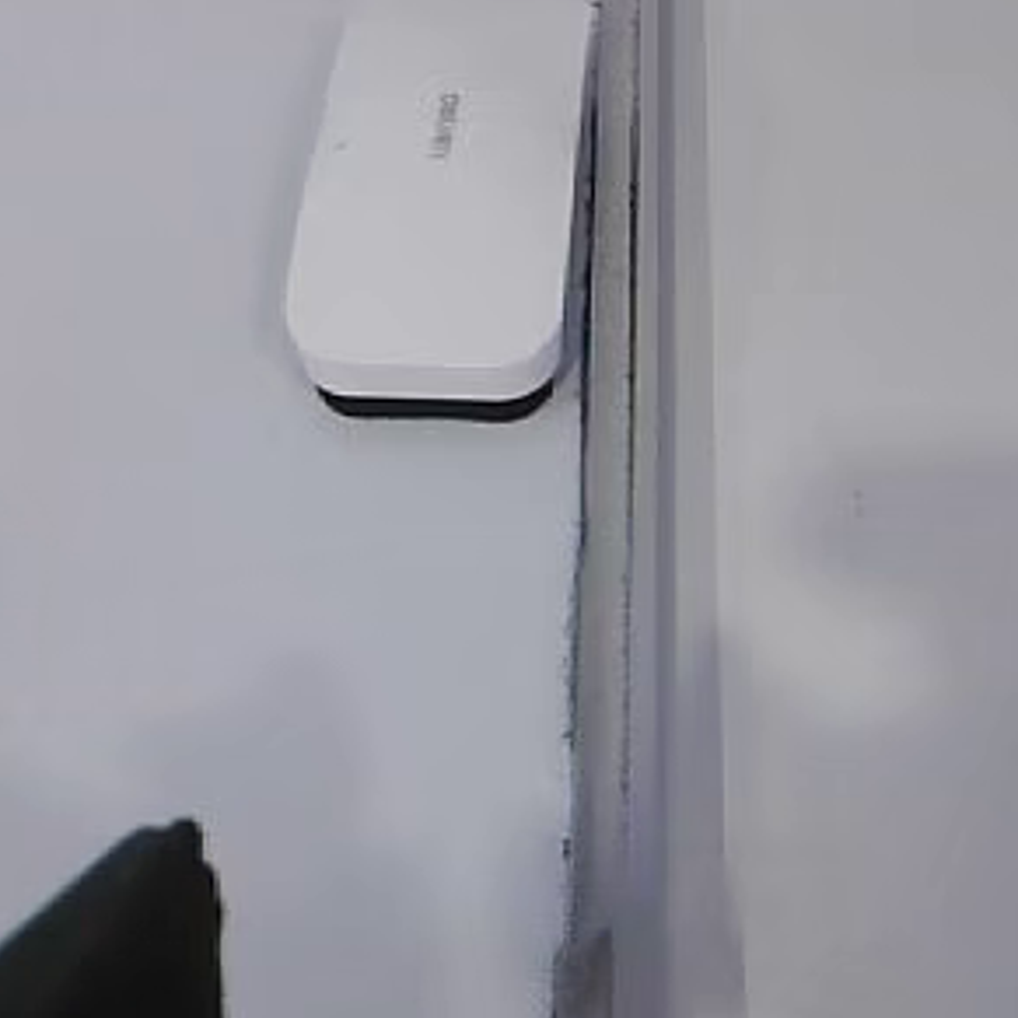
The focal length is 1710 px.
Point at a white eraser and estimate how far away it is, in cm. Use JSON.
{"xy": [442, 183], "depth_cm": 38.5}
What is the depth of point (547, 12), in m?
0.43
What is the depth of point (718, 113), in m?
0.46
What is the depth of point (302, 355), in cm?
36.8
